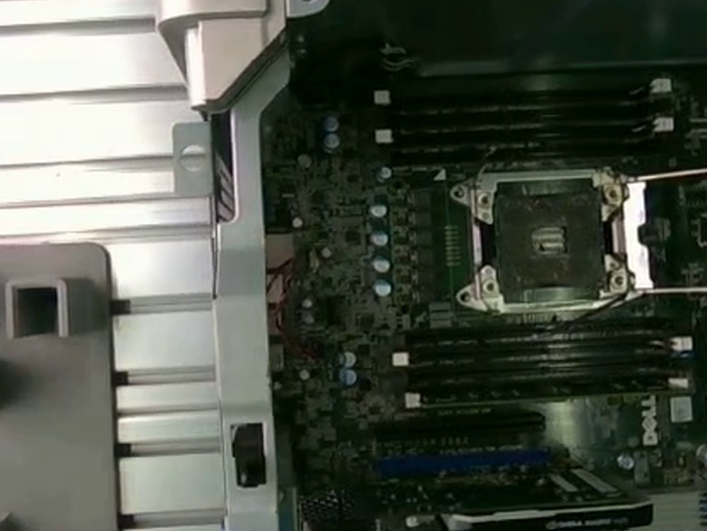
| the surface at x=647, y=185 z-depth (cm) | 38.0 |
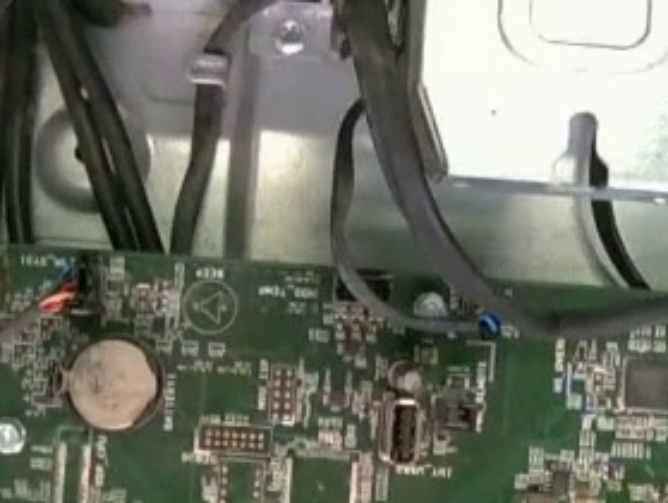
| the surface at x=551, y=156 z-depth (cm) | 14.1 |
